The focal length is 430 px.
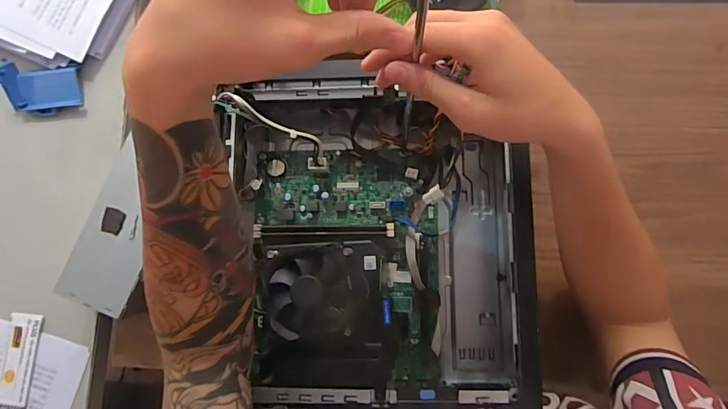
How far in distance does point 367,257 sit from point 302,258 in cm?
6.4

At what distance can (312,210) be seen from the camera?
482 millimetres

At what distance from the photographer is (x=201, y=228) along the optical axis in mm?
269

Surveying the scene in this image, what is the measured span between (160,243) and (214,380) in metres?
0.119

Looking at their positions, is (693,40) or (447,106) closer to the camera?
(447,106)

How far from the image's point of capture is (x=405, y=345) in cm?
45.8

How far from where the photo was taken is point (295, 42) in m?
0.200

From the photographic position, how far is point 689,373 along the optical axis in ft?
1.046

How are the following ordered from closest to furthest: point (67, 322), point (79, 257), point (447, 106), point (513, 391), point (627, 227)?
point (447, 106)
point (627, 227)
point (513, 391)
point (79, 257)
point (67, 322)

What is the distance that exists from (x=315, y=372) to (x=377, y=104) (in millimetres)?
281

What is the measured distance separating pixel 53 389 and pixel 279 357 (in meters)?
0.296

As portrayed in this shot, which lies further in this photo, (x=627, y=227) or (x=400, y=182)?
(x=400, y=182)

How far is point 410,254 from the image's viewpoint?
0.448 m

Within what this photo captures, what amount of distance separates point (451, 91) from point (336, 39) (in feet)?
0.306

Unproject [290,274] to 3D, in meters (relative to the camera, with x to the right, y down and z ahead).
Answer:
(-0.072, 0.068, 0.425)

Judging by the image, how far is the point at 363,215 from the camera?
0.478 meters

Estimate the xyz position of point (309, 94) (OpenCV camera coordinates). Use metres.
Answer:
(-0.054, -0.109, 0.430)

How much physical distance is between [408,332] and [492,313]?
9.0 cm

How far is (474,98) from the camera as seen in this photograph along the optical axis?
0.266m

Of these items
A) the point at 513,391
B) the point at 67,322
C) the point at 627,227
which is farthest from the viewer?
the point at 67,322

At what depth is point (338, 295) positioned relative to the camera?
41.8cm

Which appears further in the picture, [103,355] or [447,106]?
[103,355]

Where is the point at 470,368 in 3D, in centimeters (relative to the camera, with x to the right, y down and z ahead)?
(11.2, 17.3, 45.6)
